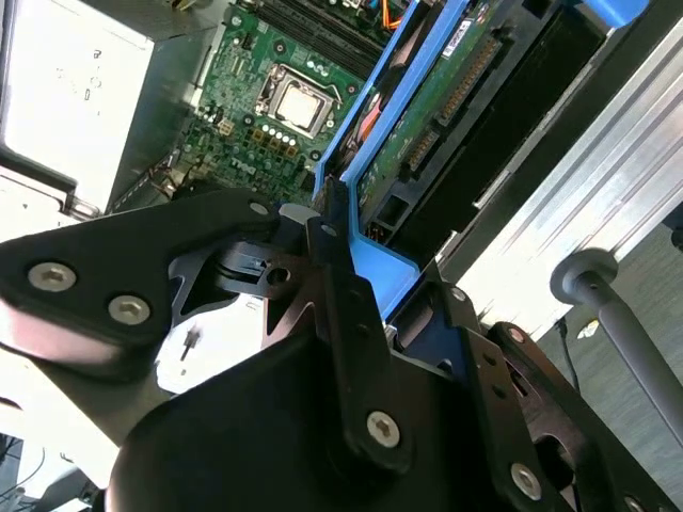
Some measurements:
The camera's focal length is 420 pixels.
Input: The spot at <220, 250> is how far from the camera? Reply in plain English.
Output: It's 98 millimeters away.
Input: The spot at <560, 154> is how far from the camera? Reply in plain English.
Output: It's 271 millimeters away.
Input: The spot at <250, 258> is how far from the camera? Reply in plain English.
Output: It's 103 millimeters away.
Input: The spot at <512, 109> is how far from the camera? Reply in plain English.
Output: It's 115 millimeters away.
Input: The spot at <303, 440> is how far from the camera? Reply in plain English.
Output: It's 64 millimeters away.
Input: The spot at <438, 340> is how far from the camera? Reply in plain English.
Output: It's 111 millimeters away.
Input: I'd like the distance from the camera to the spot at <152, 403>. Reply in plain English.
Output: 66 millimeters or so.
